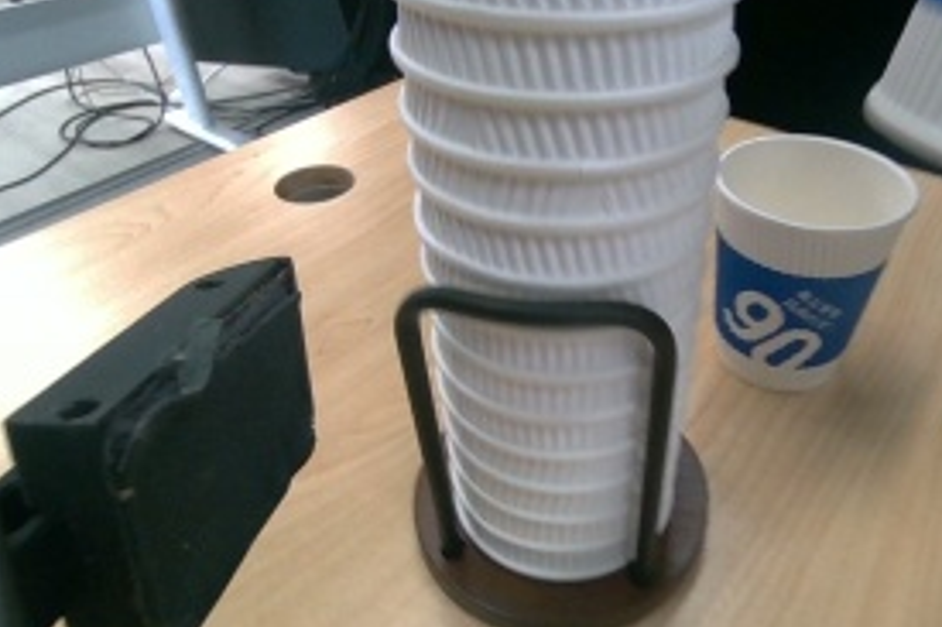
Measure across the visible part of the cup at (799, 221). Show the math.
True size ≈ 10.9 cm
Edge pixels: (729, 367), (838, 142)
Size in pixels = √((838 - 729)² + (367 - 142)²) = 250 px
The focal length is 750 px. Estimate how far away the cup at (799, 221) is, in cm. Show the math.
Depth = focal length · true size / size in pixels = 750 · 10.9 / 250 = 32.7 cm
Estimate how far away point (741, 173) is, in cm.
31.6
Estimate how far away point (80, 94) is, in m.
2.062
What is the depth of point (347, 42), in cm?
179.8
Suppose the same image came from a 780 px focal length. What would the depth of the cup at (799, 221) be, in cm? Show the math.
Depth = focal length · true size / size in pixels = 780 · 10.9 / 250 = 34.0 cm
